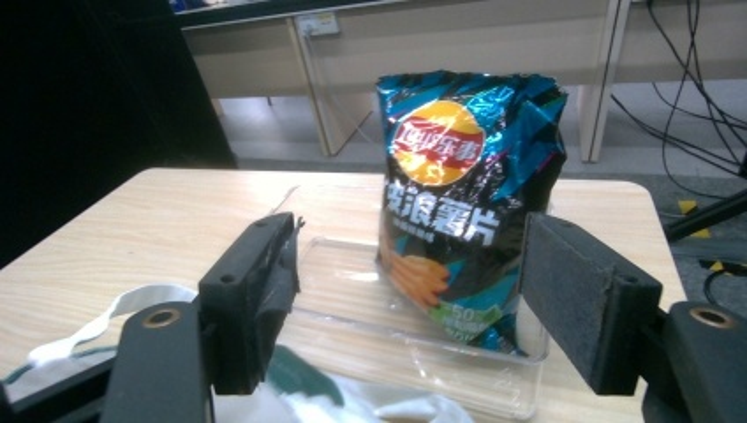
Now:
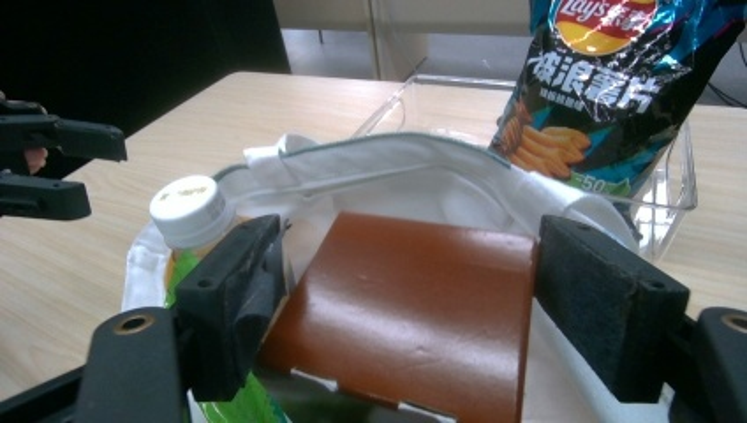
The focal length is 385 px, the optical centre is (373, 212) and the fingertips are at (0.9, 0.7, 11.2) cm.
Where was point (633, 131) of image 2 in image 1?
[485, 262]
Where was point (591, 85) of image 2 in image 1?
[437, 216]
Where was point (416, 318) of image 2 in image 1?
out of view
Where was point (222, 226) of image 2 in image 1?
out of view
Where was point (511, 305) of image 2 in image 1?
out of view
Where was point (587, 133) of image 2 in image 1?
[444, 263]
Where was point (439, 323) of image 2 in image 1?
out of view
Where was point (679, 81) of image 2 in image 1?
[514, 215]
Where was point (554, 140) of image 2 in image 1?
[416, 268]
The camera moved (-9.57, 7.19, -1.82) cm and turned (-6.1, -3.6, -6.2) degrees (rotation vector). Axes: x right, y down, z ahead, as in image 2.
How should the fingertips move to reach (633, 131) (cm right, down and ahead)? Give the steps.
In image 1: (485, 262)
Lens distortion: small
Without the rotation = (485, 262) rotated by (6.1, 3.6, 6.2) degrees = (507, 235)
Parallax in x = 507 - 633 = -126 px
Pixels from centre = 507 - 373 = 134 px
Depth = (focal length · move right - pixels from centre · move ahead) / parallax = (385 · (-9.57) - 134 · (-1.82)) / (-126) = (-3684.45 - (-243.88)) / (-126) = -3440.57 / (-126) = 27.3 cm
Right of the camera ≈ 18.7 cm
Down from the camera ≈ -5.8 cm
From the fingertips = (right, down, depth) - fingertips = (18.7, -5.8, 27.3) - (0.9, 0.7, 11.2) = (17.8, -6.5, 16.1) cm
Is that point where the fingertips would close? no
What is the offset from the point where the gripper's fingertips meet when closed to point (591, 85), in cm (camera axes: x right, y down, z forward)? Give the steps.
In image 1: (437, 216)
Lens distortion: small
Without the rotation = (437, 216) rotated by (6.1, 3.6, 6.2) degrees = (464, 183)
Parallax in x = 464 - 591 = -127 px
Pixels from centre = 464 - 373 = 91 px
Depth = (focal length · move right - pixels from centre · move ahead) / parallax = (385 · (-9.57) - 91 · (-1.82)) / (-127) = (-3684.45 - (-165.62)) / (-127) = -3518.83 / (-127) = 27.7 cm
Right of the camera ≈ 15.9 cm
Down from the camera ≈ -9.2 cm
From the fingertips = (right, down, depth) - fingertips = (15.9, -9.2, 27.7) - (0.9, 0.7, 11.2) = (15.0, -9.9, 16.5) cm
Is that point where the fingertips would close? no
